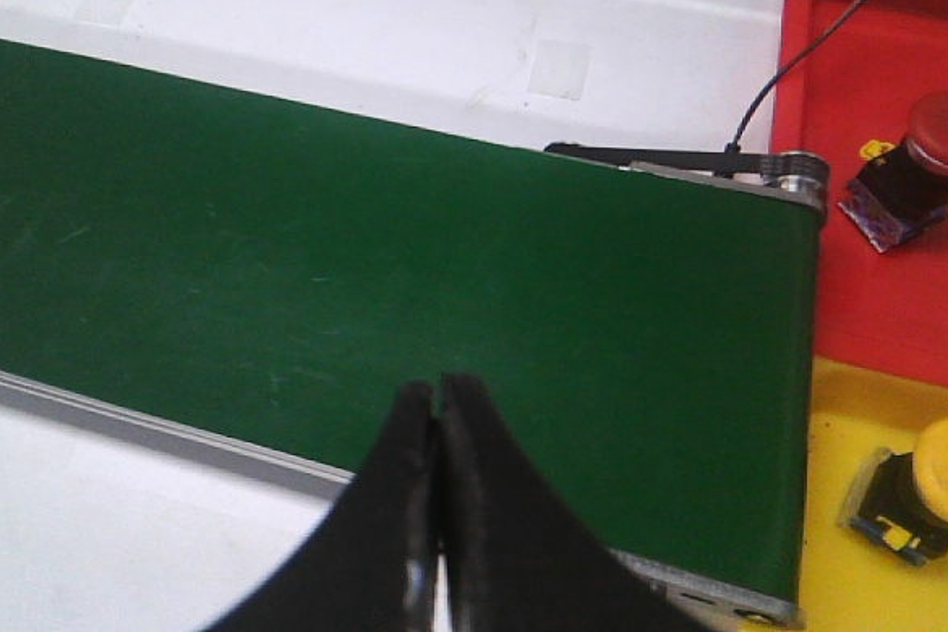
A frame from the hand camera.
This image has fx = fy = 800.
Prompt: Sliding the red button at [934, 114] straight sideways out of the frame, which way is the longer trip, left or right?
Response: left

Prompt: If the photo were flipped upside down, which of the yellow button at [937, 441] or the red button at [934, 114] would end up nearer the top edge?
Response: the yellow button

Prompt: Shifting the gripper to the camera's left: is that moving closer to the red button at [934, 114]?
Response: no

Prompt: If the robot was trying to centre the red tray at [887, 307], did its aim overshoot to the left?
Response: yes

